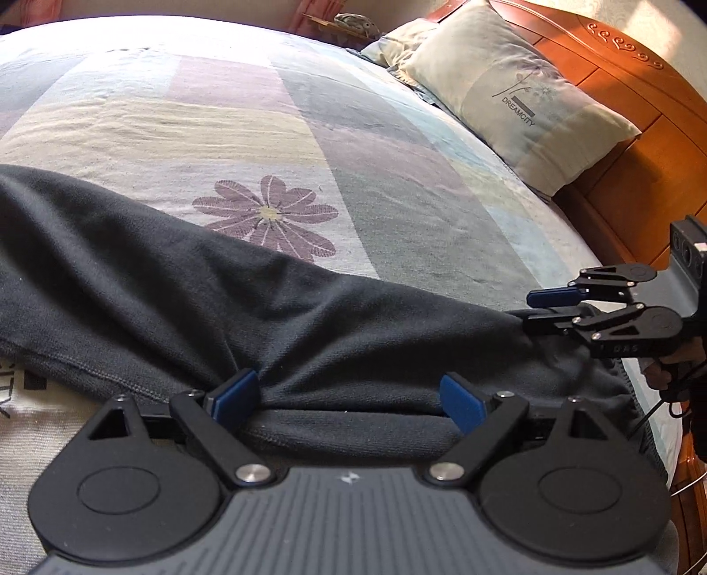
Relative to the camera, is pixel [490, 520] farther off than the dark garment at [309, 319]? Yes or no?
No

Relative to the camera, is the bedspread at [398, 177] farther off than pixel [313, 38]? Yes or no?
No

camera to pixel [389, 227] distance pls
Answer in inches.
11 in

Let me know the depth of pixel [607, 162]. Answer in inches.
24 in

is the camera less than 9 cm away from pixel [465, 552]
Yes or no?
Yes

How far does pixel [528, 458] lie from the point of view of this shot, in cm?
6 cm

